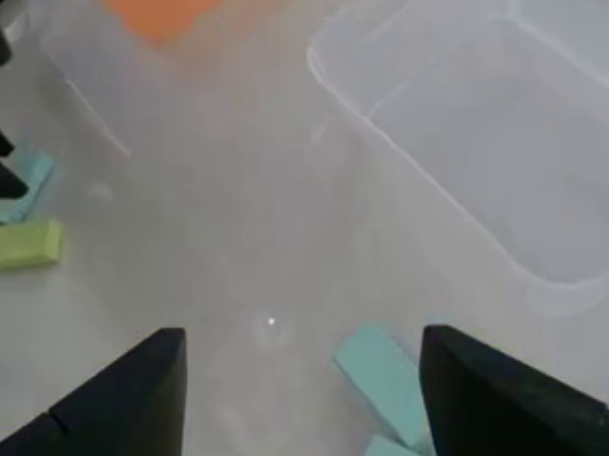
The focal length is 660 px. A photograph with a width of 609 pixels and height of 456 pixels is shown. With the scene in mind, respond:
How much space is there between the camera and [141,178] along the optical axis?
473 millimetres

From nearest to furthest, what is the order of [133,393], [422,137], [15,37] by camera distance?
[133,393] → [422,137] → [15,37]

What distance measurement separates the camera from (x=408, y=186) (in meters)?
0.408

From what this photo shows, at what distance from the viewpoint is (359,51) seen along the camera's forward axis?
45.9cm

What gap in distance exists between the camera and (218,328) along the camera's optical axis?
408mm

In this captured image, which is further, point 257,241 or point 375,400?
point 257,241

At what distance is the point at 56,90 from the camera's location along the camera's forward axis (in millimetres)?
540

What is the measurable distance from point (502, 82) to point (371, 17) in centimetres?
10.6

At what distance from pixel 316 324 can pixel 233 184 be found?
118 millimetres

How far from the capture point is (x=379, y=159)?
421 millimetres

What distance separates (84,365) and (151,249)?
0.292ft

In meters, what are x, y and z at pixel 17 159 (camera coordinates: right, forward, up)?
(-0.233, 0.521, 0.055)

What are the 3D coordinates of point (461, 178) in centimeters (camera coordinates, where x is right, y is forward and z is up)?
(9.1, 39.9, 2.9)

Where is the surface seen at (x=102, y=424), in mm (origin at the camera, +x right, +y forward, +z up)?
(-22, 69, -21)

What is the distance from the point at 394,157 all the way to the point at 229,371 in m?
0.166

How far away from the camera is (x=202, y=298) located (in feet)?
1.379

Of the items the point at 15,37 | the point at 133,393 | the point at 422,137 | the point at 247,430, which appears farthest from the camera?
the point at 15,37

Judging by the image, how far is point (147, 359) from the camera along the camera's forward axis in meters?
0.089

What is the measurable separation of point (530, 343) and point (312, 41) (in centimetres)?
25.4

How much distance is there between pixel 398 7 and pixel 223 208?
182 millimetres

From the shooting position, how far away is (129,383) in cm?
8.0

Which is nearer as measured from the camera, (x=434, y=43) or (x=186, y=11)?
(x=434, y=43)
